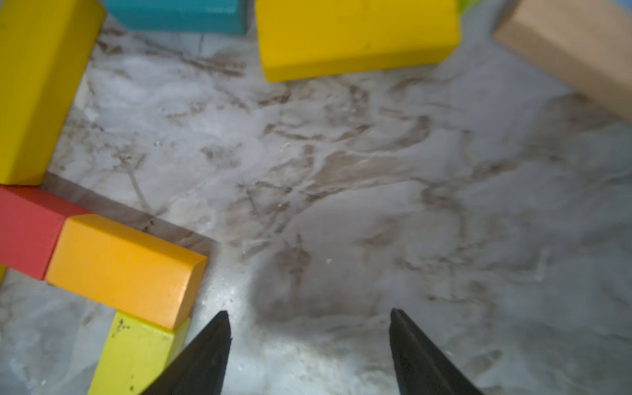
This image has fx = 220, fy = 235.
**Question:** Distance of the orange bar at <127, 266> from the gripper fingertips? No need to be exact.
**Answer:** About 3 in straight-line.

